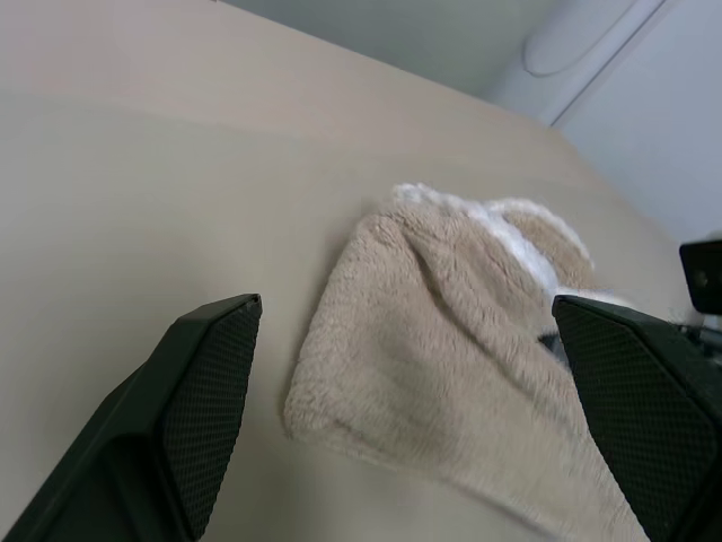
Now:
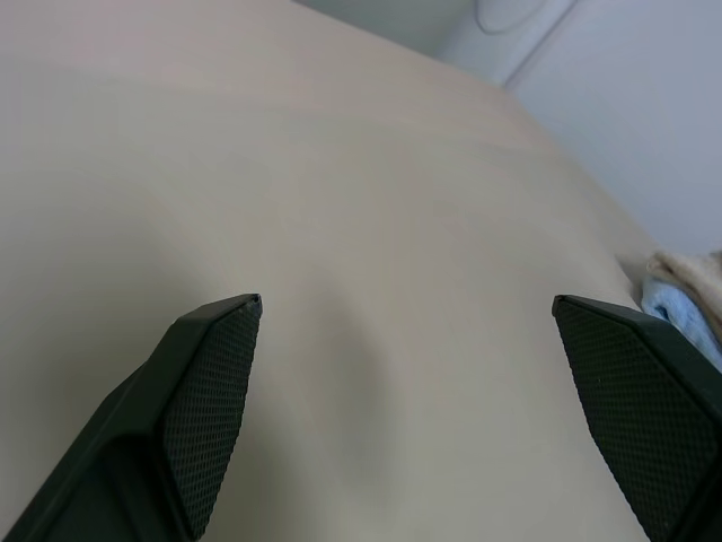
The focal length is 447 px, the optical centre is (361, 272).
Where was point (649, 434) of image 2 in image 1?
on the gripper
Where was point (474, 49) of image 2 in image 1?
[521, 90]
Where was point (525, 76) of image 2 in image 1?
[571, 116]
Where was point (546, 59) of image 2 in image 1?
[593, 99]
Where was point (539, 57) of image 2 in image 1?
[586, 97]
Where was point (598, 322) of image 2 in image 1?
on the gripper
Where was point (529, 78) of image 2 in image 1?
[576, 118]
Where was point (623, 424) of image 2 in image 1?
on the gripper
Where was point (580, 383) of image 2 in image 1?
on the gripper
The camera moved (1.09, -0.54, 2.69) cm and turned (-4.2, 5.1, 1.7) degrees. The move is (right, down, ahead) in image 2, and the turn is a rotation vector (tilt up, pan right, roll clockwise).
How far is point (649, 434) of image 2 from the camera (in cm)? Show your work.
Match in image 1: it moves with the camera, so can't triangulate
Depth by eye ~ 6.8 cm
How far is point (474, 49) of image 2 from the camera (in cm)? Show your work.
Match in image 1: (521, 90)
Lens distortion: small
Corrected for the turn = (521, 90) rotated by (4.2, -5.1, -1.7) degrees = (476, 52)
Shift in y = 52 - 49 = 3 px, too small to triangulate
Depth by eye ~ 86.8 cm
